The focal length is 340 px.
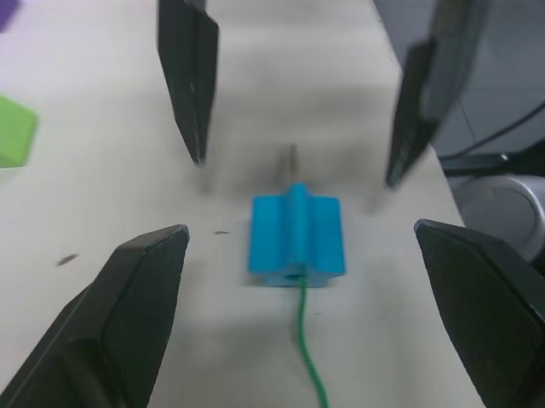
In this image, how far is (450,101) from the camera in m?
0.102

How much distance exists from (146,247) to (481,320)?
7.5 centimetres

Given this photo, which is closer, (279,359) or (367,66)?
(279,359)

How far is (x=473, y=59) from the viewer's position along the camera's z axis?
0.098 metres

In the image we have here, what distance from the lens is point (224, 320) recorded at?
122mm

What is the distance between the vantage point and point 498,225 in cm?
27.5

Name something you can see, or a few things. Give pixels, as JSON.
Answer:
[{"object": "lace", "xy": [306, 360]}]

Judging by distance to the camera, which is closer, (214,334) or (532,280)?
(532,280)

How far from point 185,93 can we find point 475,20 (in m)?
0.091

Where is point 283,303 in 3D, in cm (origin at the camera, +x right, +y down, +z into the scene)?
(0.4, 3.8, 12.6)

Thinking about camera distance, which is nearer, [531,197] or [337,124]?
[337,124]

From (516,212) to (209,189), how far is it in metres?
0.256

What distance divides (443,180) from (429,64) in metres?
0.070

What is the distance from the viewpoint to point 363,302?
0.125 m

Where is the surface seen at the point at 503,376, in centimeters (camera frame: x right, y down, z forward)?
(4.5, 3.4, 6.4)

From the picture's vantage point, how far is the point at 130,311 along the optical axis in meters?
0.063

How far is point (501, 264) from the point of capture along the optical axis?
0.067m

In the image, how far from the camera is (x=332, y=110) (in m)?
0.170
